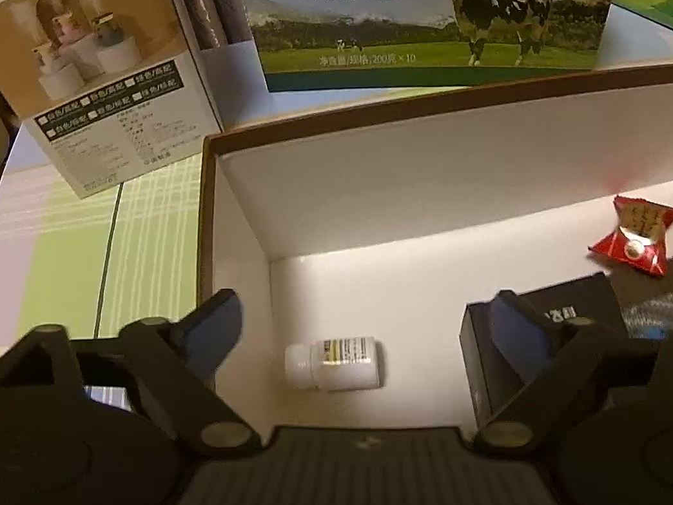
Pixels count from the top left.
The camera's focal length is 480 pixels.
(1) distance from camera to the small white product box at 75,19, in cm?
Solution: approximately 23.4 centimeters
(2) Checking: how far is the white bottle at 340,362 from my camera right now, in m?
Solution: approximately 0.231 meters
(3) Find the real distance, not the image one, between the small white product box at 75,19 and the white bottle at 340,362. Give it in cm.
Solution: approximately 24.5 centimeters
